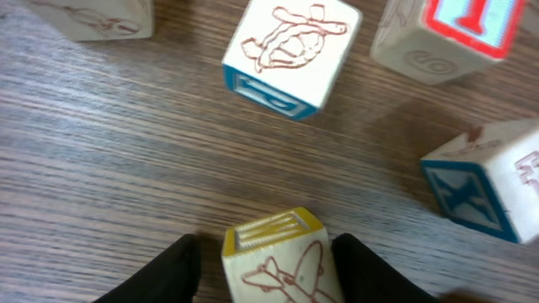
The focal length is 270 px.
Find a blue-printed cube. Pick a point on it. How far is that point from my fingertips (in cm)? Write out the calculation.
Where the fingertips would meet: at (268, 248), depth ≈ 9.5 cm
Blue-printed cube: at (290, 43), depth ≈ 7.3 cm
Ahead = object depth - fingertip depth = 7.3 - 9.5 = -2.2 cm
Right of the fingertips ≈ 0.6 cm
Down from the fingertips ≈ -6.3 cm
Straight-line distance = √(ahead² + right² + down²) = √((-2.2)² + 0.6² + (-6.3)²) = 6.7 cm
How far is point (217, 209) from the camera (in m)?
0.10
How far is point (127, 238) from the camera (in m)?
0.10
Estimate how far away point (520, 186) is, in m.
0.08
